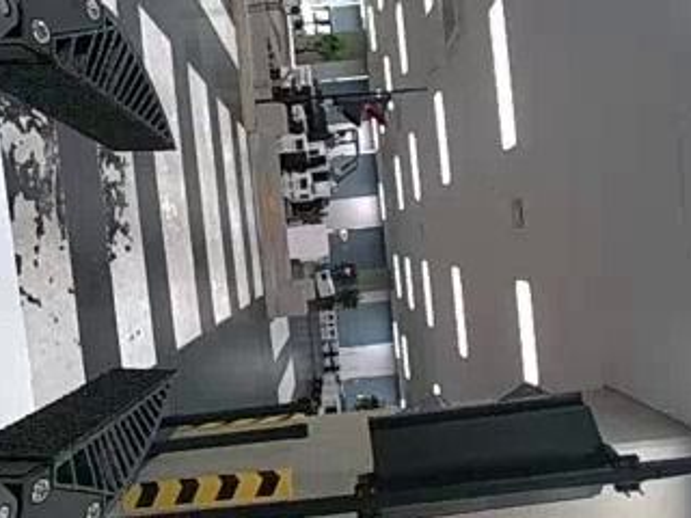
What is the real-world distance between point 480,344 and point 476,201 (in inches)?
67.76

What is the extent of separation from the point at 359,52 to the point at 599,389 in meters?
13.38

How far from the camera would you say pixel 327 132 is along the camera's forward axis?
33.460 feet

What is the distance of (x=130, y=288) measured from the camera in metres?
2.47

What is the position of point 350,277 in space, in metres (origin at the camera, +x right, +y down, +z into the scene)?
(0.148, 0.529, 13.538)

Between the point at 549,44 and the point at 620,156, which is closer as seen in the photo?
the point at 620,156

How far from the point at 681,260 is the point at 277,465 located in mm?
2143

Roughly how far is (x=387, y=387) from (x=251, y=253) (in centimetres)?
919.9

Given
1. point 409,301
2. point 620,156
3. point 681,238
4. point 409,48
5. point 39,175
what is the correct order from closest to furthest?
1. point 39,175
2. point 681,238
3. point 620,156
4. point 409,48
5. point 409,301

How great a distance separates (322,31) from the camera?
46.096 ft

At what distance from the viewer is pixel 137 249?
2.60 meters

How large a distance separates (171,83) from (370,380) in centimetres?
1172.1

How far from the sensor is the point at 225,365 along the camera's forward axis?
413.6 centimetres

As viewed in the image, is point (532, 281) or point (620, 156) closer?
point (620, 156)

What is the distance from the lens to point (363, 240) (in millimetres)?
13468

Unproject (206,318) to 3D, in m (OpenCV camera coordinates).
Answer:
(-1.117, 0.476, 3.739)

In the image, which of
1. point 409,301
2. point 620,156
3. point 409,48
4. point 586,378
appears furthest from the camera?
point 409,301

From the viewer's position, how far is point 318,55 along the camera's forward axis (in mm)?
14196

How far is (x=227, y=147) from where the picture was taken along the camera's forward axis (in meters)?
5.04

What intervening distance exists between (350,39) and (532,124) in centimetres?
1197.7

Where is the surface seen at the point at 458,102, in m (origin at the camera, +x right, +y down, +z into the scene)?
(1.332, -1.846, 5.525)

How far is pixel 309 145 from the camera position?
9810 mm

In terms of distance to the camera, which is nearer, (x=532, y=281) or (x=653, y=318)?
(x=653, y=318)
